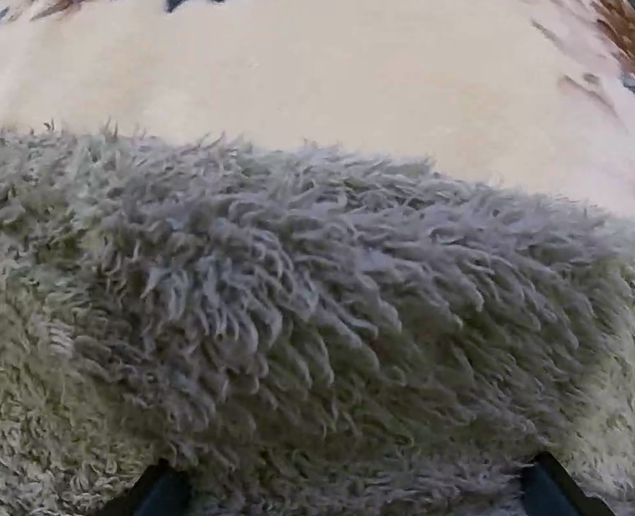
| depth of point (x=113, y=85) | 113 millimeters |
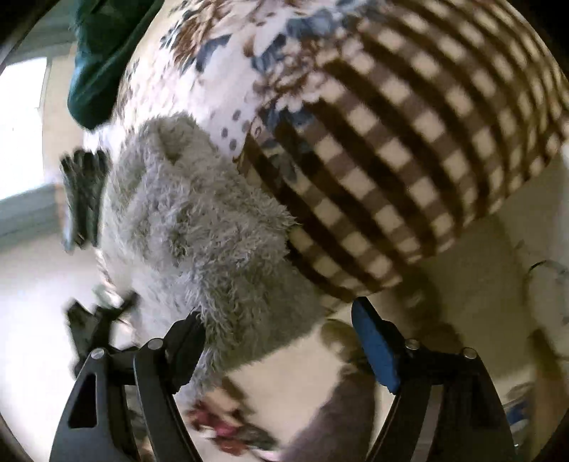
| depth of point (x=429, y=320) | 439 millimeters |
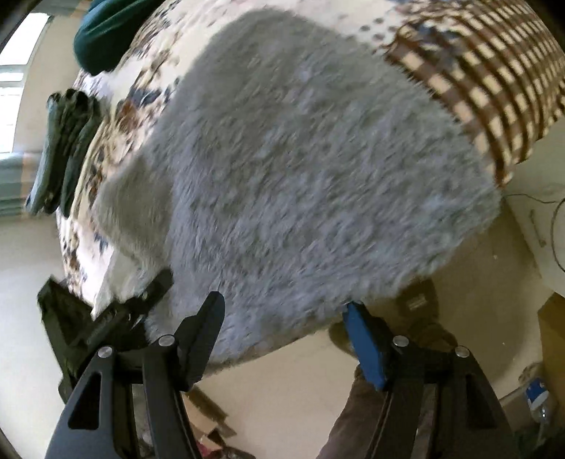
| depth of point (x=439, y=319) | 471 millimeters |
